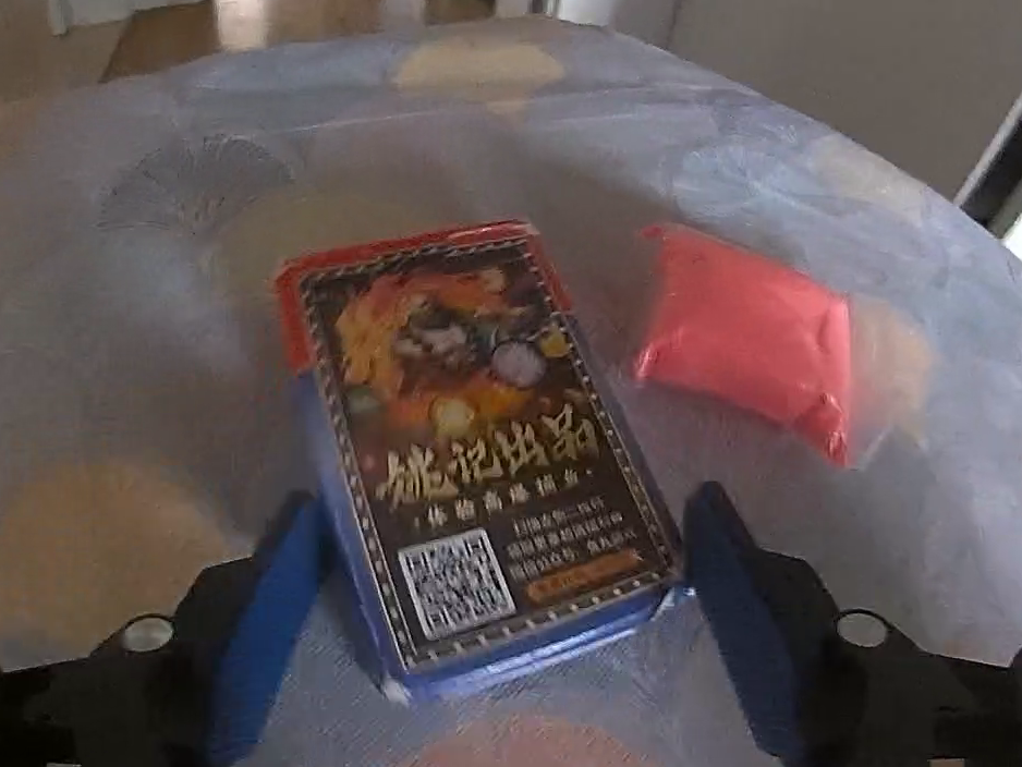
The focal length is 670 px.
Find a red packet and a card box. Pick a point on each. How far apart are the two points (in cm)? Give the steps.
Red packet: at (750, 340), depth ≈ 14.2 cm
Card box: at (477, 438), depth ≈ 11.8 cm
Offset across the image ≈ 6.2 cm
Depth offset = 14.2 - 11.8 = 2.4 cm
Total distance = sqrt(offset across the image^2 + depth offset^2) = sqrt(6.2^2 + 2.4^2) = 6.6 cm
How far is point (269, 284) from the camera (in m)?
0.16
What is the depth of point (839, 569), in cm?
13.5
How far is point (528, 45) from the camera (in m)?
0.23
